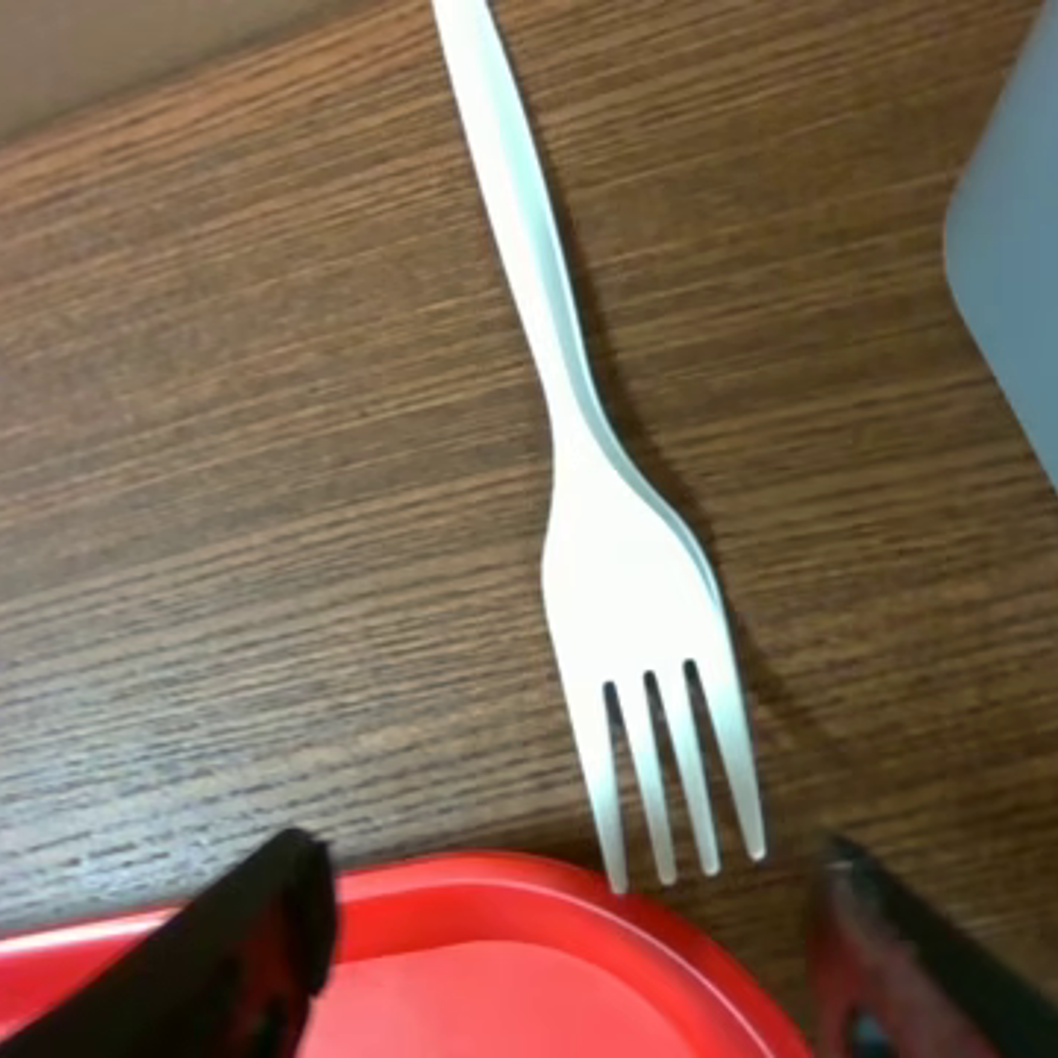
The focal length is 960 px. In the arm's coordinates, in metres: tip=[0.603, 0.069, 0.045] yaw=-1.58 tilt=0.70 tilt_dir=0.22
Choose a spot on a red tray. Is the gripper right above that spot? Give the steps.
Red tray: at (501, 965)
Spot straight below the gripper: (624, 841)
Gap right in the picture ≈ -0.018 m
Gap up in the picture ≈ -0.017 m
Picture right, in the arm's axes = (cos(yaw), sin(yaw)) = (cos(-1.58), sin(-1.58)) = (-0.009, -1.000)
Picture up, in the arm's axes = (-sin(yaw), cos(yaw)) = (1.000, -0.009)
Move = gap right * picture right + gap up * picture up = -0.018 * (-0.009, -1.000) + (-0.017) * (1.000, -0.009) = (-0.017, 0.018) m
Target = tip + move = (0.603, 0.069) + (-0.017, 0.018) = (0.586, 0.087) m
Distance to move = sqrt((-0.017)^2 + 0.018^2) = 0.025 m
Lined up (within 0.02 m)? 0.025 >= 0.02, so no
